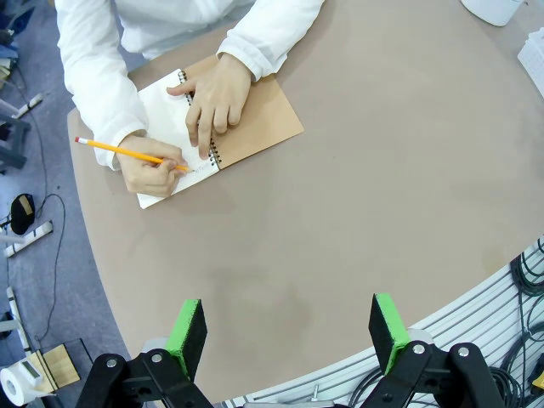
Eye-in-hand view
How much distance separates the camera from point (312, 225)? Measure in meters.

It's roughly 0.433 meters from the lens.

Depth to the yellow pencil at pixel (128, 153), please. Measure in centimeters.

Maybe 39.6 centimeters.

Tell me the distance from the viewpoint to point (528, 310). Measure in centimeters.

The camera is 48.9 centimeters from point (528, 310).

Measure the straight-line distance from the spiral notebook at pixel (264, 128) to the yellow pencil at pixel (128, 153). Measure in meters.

About 0.205 meters apart.

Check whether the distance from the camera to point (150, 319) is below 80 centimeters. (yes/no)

yes

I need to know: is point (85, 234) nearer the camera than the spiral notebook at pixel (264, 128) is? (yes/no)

no

